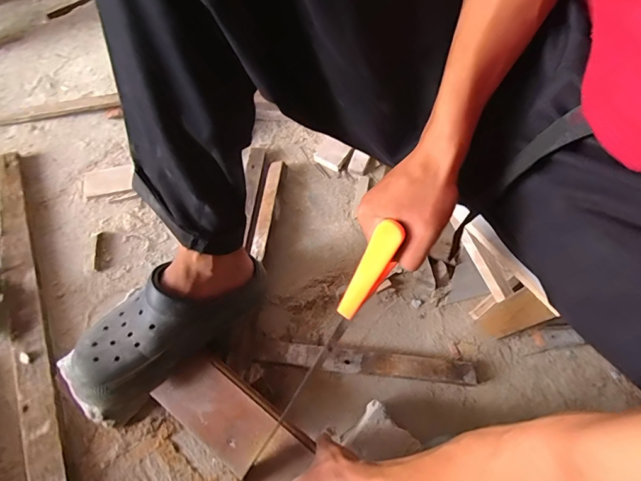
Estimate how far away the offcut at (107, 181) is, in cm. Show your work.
Edges: (82, 186), (132, 177)
True span ≈ 9.8 cm
Span in pixels = √((132 - 82)² + (186 - 177)²) = 51 px
Focal length ≈ 390 px
Depth = focal length × true span / span in pixels = 390 × 9.8 / 51 = 74.9 cm
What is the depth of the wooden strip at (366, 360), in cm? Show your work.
Edges: (255, 350), (475, 371)
True span ≈ 34.0 cm
Span in pixels = √((475 - 255)² + (371 - 350)²) = 221 px
Depth = focal length × true span / span in pixels = 390 × 34.0 / 221 = 60.0 cm
